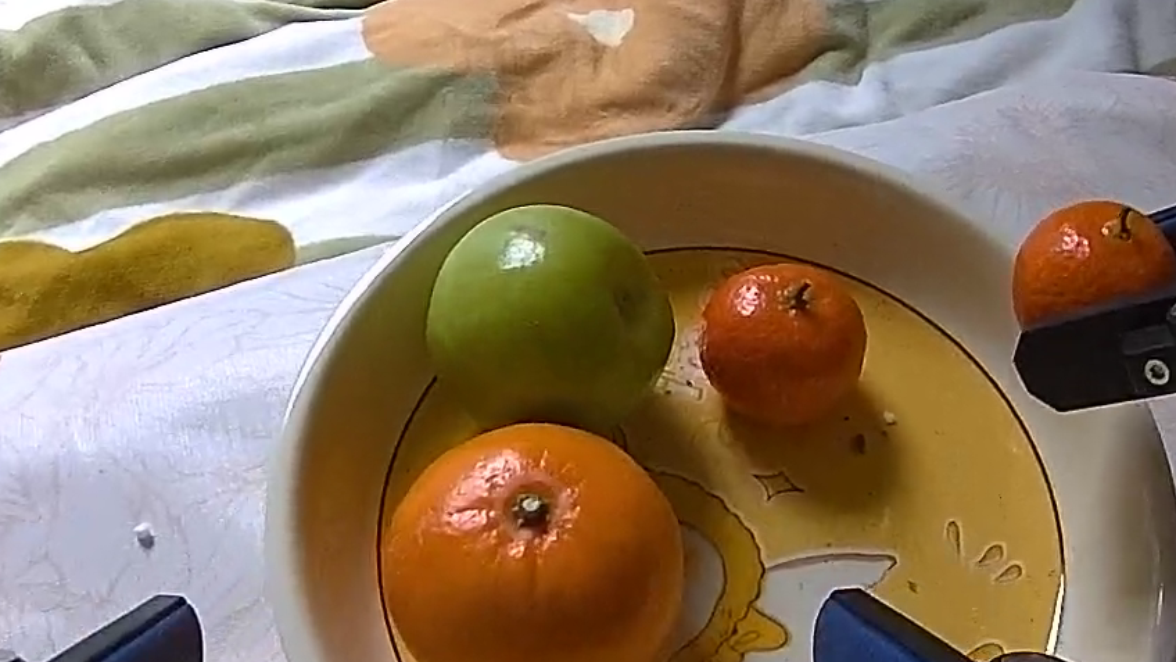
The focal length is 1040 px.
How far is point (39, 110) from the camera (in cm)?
62.1
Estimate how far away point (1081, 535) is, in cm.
21.8
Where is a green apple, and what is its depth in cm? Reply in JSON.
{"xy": [549, 314], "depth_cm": 21.5}
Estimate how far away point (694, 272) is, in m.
0.273
